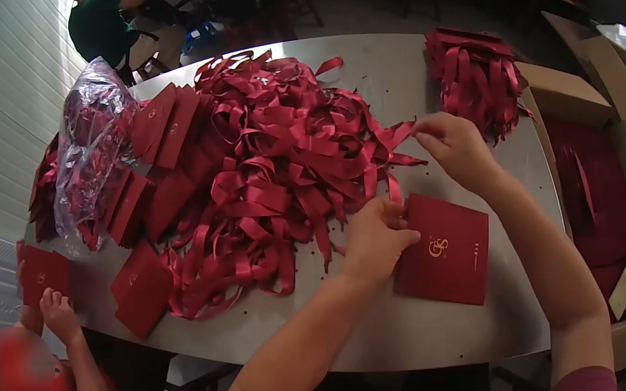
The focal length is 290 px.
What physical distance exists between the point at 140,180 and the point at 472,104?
609 millimetres

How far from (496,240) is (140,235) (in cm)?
61.6

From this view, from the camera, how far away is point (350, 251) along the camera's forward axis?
12.41 inches

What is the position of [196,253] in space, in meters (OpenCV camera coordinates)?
(-0.188, 0.089, 0.423)

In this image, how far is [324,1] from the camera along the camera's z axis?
171.2 centimetres

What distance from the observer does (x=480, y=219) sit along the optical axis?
0.376m

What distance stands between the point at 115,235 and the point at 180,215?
16.9cm

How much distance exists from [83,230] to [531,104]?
1.070 meters

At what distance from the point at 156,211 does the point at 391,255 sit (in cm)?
40.5

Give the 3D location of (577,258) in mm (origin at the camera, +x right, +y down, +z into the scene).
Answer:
(279, 54, 199)

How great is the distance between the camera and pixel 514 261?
356mm

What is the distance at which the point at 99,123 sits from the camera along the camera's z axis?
52.2 centimetres

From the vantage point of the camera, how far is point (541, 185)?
38.2cm

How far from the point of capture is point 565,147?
453mm

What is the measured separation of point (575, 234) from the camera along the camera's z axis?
36.4cm

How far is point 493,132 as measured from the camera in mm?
437

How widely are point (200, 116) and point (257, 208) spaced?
0.678 feet

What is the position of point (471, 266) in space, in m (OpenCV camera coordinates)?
(0.224, 0.095, 0.350)
